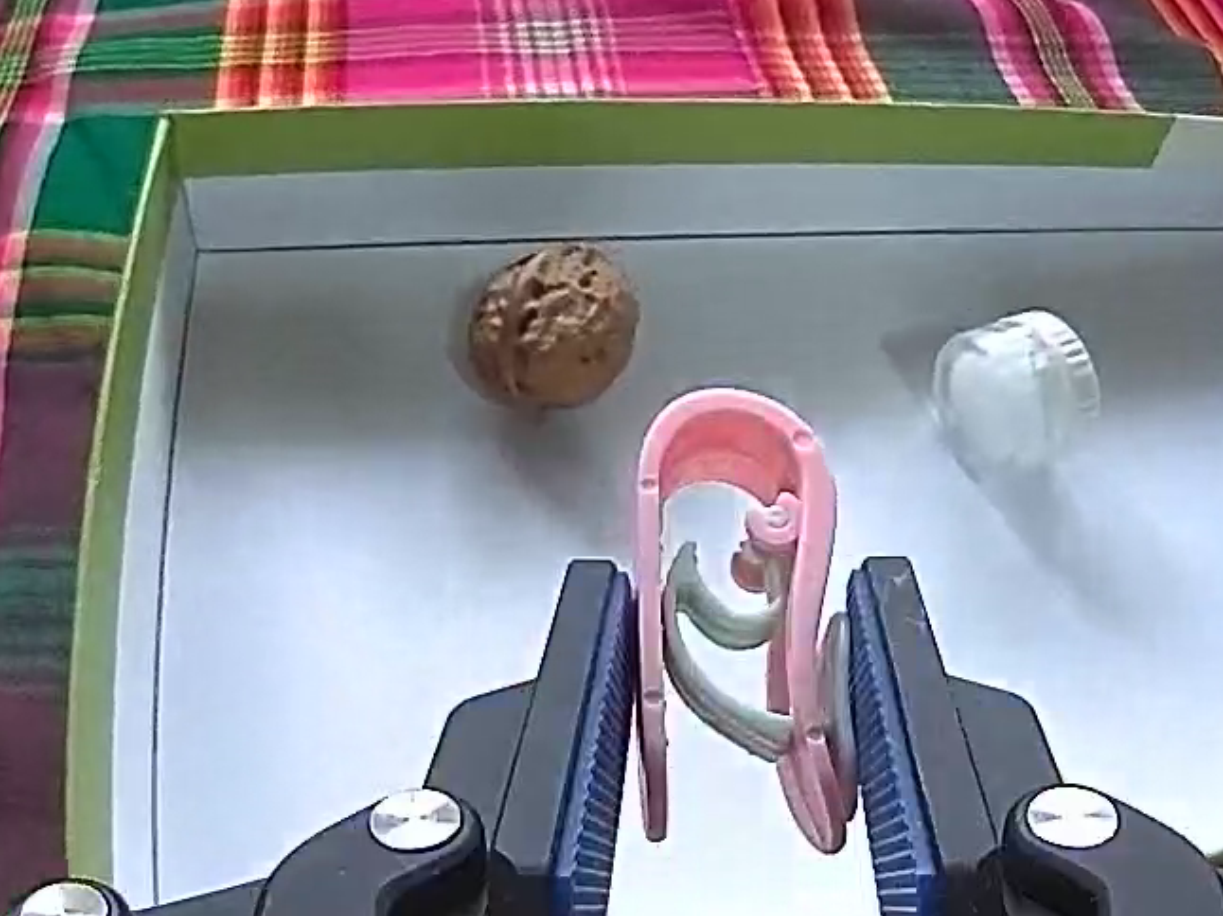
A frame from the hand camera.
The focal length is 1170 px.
Can you estimate how wide the walnut actually is? approximately 2.8 cm
Quick one: depth of the shallow white tray? approximately 17.5 cm
What is the distance between the camera and the walnut? approximately 18.5 cm
Tell me the distance from the viewpoint to the pink clip at <718, 434>. approximately 12.4 cm
How far from the shallow white tray at <330, 546> is the pink clip at <718, 434>? approximately 8.4 cm
